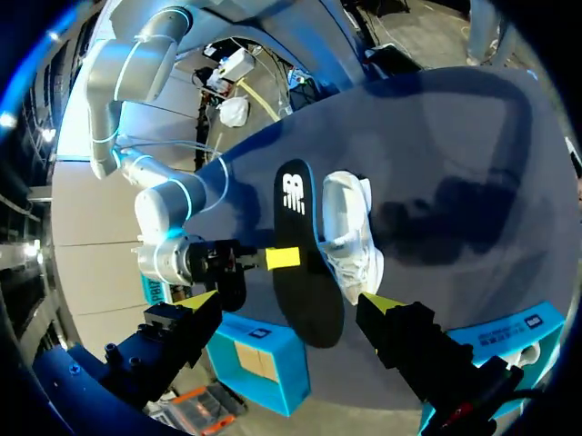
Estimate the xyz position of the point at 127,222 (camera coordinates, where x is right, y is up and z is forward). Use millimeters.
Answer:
(-1674, 5, 1469)

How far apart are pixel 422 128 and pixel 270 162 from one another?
17.14 inches

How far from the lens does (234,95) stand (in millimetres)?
1887

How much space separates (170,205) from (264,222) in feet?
1.002

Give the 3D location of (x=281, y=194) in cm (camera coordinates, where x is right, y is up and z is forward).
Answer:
(-1.1, 3.7, 25.6)

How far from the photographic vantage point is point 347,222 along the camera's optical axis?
40.4cm

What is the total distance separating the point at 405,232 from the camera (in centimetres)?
36.0

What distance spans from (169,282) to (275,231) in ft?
0.797

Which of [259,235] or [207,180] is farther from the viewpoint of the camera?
[207,180]

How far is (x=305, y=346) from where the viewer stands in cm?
50.3

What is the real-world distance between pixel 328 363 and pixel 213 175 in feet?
2.651

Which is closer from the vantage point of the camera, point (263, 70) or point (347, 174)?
point (347, 174)

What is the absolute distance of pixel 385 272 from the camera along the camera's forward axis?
0.384 meters

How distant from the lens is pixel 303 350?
1.635 ft

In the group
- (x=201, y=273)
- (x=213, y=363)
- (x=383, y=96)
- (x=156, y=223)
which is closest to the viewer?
(x=201, y=273)

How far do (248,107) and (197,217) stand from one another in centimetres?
149.2

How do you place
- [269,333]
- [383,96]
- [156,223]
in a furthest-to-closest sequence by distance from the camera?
[269,333], [383,96], [156,223]

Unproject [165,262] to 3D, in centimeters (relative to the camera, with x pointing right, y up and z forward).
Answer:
(-22.5, -7.1, 29.0)

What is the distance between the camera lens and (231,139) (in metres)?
1.866

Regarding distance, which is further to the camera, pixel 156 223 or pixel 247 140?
pixel 247 140

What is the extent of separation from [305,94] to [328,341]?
1289mm

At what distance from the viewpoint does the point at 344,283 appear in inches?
14.03

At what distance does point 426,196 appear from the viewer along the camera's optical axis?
0.330 metres
